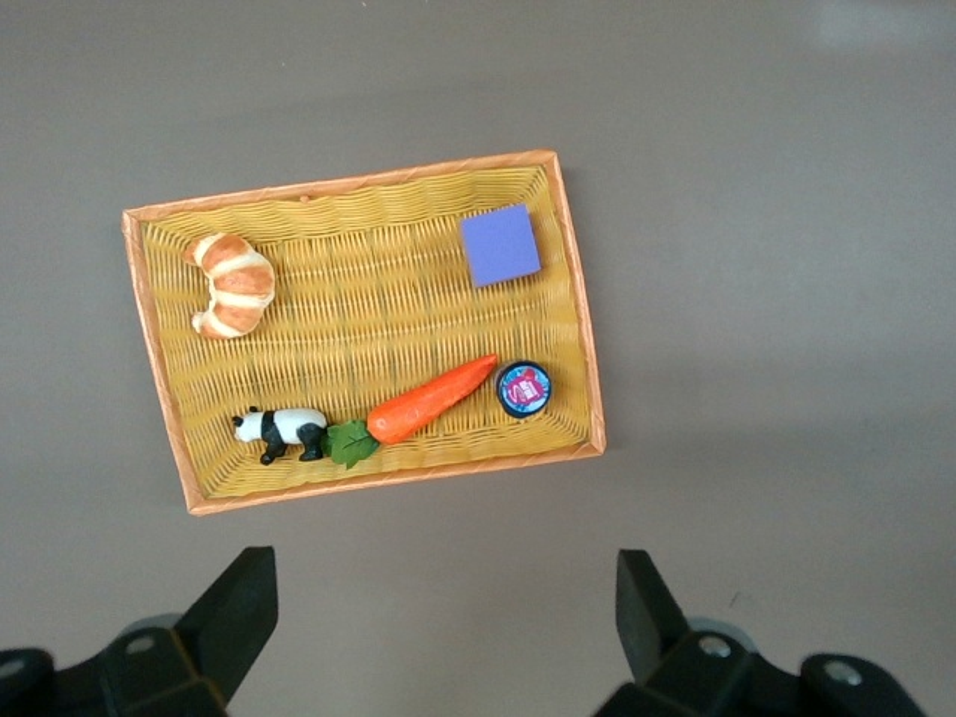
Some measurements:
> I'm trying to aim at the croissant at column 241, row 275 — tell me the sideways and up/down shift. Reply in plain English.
Go 21.1 centimetres to the left and 11.2 centimetres up.
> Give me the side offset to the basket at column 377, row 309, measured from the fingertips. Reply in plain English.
Estimate: 9.6 centimetres to the left.
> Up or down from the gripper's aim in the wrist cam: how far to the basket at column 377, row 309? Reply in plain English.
Estimate: 8.0 centimetres up.
